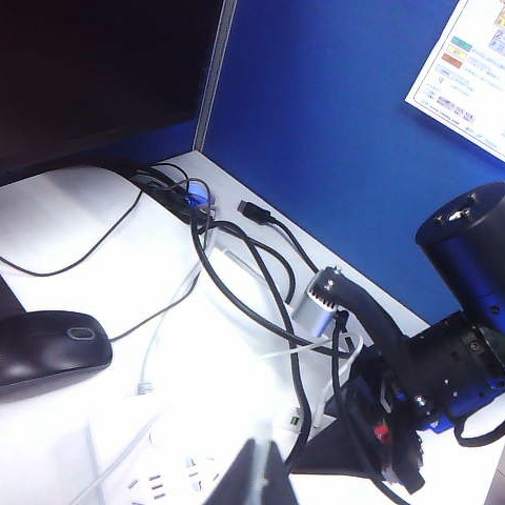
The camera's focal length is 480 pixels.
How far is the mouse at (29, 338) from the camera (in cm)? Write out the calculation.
Physical size ≈ 5.7 cm
Endpoints: (24, 312), (40, 387)
Size in pixels = √((40 − 24)² + (387 − 312)²) = 77 px
Depth = focal length × physical size / size in pixels = 480 × 5.7 / 77 = 35.5 cm
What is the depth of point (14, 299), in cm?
40.3
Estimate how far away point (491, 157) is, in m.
0.498
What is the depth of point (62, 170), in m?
0.542
